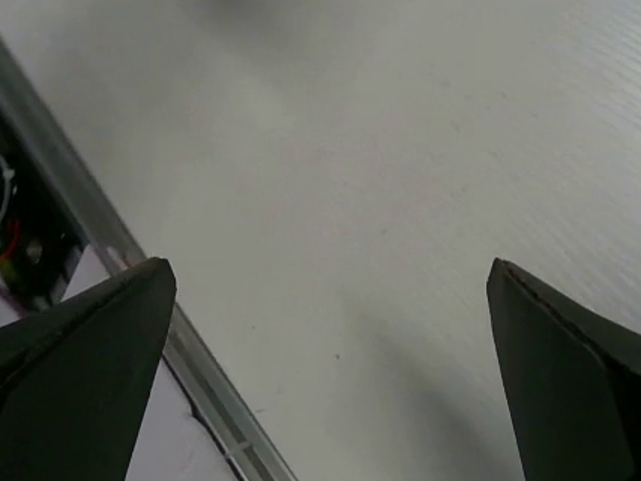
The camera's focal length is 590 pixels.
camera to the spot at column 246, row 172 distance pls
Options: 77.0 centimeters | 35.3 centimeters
35.3 centimeters
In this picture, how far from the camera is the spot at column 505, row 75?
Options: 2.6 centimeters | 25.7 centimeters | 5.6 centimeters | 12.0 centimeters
25.7 centimeters
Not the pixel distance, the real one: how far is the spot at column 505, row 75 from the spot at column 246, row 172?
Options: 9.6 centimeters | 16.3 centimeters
16.3 centimeters
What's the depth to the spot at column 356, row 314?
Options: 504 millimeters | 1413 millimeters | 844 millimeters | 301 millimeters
301 millimeters
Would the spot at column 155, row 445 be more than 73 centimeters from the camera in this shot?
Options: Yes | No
No
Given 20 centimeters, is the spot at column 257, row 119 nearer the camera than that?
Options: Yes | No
No
